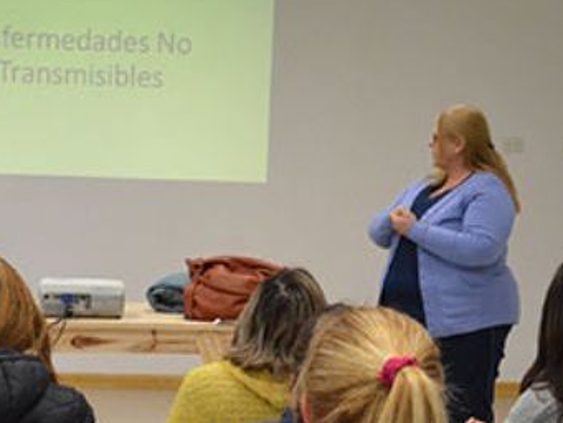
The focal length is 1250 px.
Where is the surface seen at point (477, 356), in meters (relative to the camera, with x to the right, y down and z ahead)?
(0.69, 0.51, 4.43)

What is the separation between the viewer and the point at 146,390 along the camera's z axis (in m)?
7.33

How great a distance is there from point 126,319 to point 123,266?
2834mm

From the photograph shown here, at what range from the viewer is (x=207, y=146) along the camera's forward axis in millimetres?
7245

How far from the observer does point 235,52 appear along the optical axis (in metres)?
7.23

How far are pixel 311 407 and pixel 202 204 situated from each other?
5.68m

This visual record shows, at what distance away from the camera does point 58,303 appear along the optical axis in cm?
433

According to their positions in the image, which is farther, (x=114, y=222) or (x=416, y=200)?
(x=114, y=222)

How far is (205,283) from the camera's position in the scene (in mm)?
4430

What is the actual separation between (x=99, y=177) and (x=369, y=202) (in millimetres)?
1573

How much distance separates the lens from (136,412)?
671 centimetres

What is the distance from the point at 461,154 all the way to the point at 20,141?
338 centimetres

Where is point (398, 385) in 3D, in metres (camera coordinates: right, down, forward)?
(0.14, 0.21, 1.51)

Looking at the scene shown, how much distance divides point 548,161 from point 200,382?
16.5ft

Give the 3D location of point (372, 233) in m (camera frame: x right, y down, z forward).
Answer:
(0.32, 0.08, 4.57)

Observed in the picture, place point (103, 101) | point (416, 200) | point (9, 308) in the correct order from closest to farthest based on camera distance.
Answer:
point (9, 308) → point (416, 200) → point (103, 101)

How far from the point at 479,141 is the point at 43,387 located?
2.60 metres

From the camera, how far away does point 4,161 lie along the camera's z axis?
708 centimetres

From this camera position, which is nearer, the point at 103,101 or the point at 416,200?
the point at 416,200

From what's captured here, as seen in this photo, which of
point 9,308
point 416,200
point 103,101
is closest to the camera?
point 9,308

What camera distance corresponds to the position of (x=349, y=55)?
732 cm

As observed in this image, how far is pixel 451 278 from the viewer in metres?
4.37

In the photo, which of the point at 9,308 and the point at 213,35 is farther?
the point at 213,35
